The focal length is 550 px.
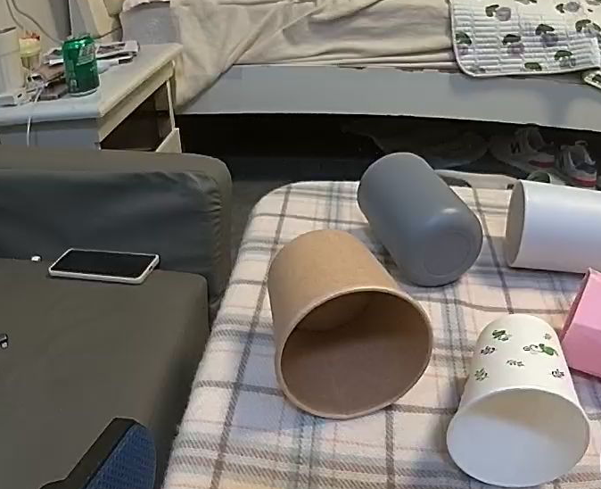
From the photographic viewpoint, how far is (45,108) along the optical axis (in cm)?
96.1

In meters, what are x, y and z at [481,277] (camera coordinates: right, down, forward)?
(0.144, 0.026, 0.422)

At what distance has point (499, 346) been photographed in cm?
27.8

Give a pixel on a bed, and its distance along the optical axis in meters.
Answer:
(442, 42), 1.347 meters

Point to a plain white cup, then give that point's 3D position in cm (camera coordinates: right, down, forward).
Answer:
[570, 227], at (20.6, -1.4, 38.6)

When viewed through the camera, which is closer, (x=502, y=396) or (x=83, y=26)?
(x=502, y=396)

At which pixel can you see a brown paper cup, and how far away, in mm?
[348,336], 363 mm

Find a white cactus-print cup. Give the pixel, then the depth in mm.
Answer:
(517, 400), 238 mm

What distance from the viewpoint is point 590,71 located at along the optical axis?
50.30 inches

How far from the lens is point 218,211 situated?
2.562 ft

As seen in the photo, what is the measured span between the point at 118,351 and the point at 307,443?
420mm

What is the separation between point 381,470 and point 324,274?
0.365 ft

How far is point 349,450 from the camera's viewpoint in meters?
0.291

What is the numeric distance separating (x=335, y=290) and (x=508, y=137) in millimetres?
1667

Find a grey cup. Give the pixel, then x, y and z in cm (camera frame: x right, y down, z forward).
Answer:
[418, 220], at (8.4, -1.7, 38.6)

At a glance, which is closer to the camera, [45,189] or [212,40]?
[45,189]

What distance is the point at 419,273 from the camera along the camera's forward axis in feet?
1.313

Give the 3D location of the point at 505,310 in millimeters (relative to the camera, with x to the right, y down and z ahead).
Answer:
(151, 48, 385)

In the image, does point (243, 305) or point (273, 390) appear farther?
point (243, 305)

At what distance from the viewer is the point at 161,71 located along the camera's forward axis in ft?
4.161

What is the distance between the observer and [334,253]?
0.317m

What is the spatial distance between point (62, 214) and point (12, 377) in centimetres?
28.5

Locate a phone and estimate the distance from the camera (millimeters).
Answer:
[102,267], 786 millimeters
